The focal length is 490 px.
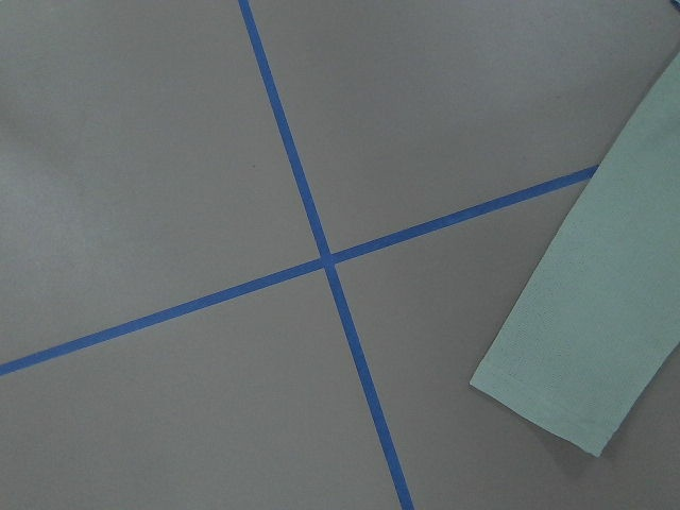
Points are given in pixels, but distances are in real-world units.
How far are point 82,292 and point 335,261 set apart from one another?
246 millimetres

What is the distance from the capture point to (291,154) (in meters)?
0.484

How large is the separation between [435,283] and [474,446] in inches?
5.67

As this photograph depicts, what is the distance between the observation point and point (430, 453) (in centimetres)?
42.4

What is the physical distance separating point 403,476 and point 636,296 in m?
0.257

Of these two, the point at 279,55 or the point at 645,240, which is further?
the point at 279,55

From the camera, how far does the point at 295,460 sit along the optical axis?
0.431 metres

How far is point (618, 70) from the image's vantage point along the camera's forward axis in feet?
1.550

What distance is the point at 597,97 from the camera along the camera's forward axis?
470 millimetres

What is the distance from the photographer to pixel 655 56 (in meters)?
0.472

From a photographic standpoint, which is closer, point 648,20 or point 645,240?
point 645,240

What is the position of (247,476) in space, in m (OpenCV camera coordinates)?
(-0.082, 0.191, 0.432)

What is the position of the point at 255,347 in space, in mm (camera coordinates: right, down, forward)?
(-78, 82, 452)

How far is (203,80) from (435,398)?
386mm

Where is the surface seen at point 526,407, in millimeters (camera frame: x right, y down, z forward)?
(159, 128, 423)

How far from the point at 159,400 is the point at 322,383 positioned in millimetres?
150

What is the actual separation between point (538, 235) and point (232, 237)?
0.285 meters

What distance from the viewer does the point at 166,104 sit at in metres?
0.506

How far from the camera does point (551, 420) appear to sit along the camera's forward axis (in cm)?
41.9

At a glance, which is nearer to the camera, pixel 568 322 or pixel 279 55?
pixel 568 322

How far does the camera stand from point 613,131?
46.2 centimetres
